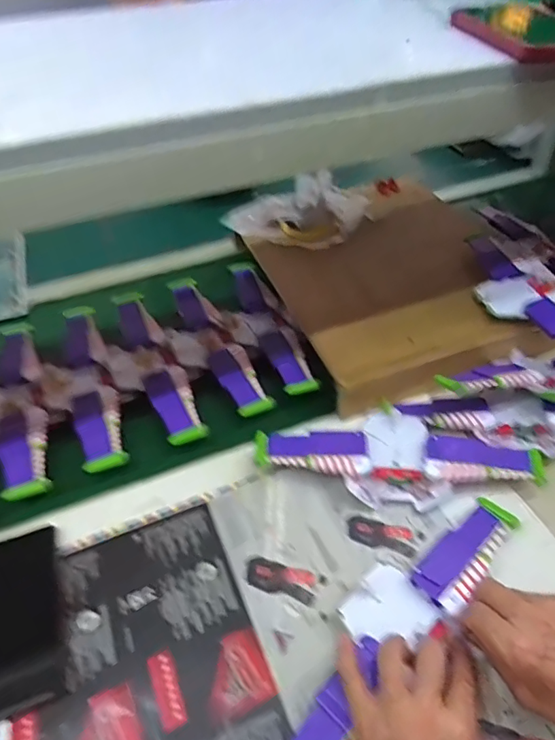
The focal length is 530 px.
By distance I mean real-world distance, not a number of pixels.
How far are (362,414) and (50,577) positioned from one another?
35.5cm

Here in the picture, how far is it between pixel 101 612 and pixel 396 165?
1.196 metres

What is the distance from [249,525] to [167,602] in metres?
0.103

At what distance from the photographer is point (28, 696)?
42.5cm

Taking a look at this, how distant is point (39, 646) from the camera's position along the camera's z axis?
0.452 m

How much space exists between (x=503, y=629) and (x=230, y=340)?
1.507 ft

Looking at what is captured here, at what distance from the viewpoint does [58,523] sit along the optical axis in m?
0.532

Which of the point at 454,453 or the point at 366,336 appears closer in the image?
the point at 454,453

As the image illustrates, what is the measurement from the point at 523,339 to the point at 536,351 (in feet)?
0.073

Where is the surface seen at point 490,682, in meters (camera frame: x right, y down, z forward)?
(0.170, 0.249, 0.418)

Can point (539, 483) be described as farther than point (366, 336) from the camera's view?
No

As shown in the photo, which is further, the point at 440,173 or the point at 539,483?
the point at 440,173

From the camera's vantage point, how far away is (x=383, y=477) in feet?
1.787

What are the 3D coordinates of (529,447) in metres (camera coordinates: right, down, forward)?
(0.272, 0.084, 0.560)

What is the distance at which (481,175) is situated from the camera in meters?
1.169

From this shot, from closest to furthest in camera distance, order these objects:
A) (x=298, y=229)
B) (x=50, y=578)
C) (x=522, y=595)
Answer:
(x=522, y=595), (x=50, y=578), (x=298, y=229)

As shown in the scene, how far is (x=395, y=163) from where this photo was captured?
51.24 inches

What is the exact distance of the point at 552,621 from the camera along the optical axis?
370 mm

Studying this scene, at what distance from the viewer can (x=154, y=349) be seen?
70.0cm

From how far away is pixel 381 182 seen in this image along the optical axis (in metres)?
0.918

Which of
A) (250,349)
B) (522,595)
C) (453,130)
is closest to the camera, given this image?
(522,595)

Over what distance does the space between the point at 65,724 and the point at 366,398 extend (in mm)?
414

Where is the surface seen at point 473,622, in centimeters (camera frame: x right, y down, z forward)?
(14.8, 19.1, 39.5)
